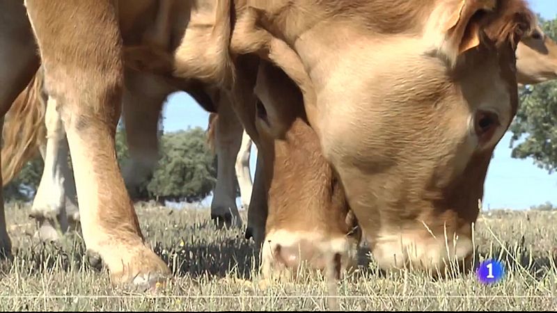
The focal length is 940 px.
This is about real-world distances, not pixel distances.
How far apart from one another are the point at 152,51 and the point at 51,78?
62cm

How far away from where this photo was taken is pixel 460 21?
130 inches

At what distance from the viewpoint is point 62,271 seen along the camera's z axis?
11.5ft

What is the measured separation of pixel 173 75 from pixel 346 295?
1593 millimetres

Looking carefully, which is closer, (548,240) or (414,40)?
(414,40)

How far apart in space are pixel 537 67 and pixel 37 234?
3.98 metres

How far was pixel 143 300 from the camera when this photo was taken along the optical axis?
2.72 metres

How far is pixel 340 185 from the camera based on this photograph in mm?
3898

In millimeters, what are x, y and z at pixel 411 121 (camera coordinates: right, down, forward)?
(505, -133, 3570)

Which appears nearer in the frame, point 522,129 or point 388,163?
point 388,163

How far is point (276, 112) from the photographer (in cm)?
411

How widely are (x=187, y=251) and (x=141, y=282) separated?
1.51 m

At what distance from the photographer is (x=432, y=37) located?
346 centimetres

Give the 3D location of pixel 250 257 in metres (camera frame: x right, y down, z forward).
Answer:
(-0.13, 0.48, 4.43)

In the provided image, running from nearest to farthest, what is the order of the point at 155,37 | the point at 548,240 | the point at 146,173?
the point at 155,37 → the point at 548,240 → the point at 146,173

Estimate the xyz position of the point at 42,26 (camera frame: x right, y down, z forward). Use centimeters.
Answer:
(-88, -48, 350)

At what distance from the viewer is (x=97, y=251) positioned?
3348 mm

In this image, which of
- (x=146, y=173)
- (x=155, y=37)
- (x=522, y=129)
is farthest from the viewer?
(x=522, y=129)

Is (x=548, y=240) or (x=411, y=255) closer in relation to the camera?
(x=411, y=255)

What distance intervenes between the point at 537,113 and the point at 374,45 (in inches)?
1193

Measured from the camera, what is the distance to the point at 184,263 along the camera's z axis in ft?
13.3

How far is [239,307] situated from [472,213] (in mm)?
1508

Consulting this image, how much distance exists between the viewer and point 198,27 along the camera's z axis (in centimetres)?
397
